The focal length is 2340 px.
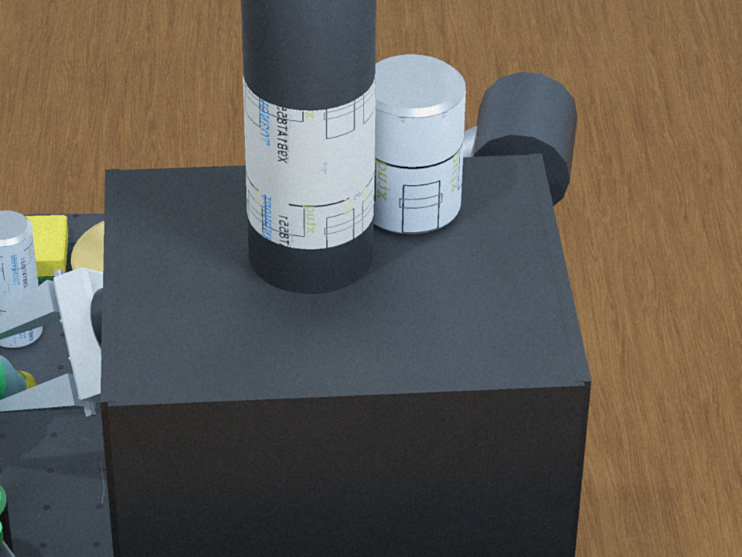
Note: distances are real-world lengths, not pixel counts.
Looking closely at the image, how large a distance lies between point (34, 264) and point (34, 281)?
17mm

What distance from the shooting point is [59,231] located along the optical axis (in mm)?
2360

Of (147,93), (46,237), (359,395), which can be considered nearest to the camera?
(359,395)

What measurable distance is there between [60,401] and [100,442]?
173mm

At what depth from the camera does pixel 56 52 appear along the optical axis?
4.239m

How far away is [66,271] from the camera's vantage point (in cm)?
235.4

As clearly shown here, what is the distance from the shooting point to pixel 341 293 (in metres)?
1.620

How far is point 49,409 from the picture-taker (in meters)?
2.031

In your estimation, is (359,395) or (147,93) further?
(147,93)

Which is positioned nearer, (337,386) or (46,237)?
(337,386)

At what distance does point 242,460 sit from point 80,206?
2368 mm

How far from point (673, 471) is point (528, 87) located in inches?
66.80

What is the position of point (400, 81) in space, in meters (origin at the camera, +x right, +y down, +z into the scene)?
(0.021, -0.137, 1.626)

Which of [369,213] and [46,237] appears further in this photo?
[46,237]

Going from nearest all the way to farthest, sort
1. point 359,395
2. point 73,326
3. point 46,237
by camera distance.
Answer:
point 359,395 < point 73,326 < point 46,237

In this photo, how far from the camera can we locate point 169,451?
155.9cm

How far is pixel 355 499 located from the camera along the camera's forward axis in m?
1.601

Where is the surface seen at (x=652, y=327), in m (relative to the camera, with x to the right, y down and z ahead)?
(0.441, 0.077, 3.667)

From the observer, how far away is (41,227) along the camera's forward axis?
2.365 metres

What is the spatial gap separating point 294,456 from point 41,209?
2378mm

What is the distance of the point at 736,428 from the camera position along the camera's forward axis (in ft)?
11.457

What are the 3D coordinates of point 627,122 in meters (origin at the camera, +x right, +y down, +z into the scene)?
(0.449, -0.272, 4.090)

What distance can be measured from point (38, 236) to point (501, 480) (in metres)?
0.884
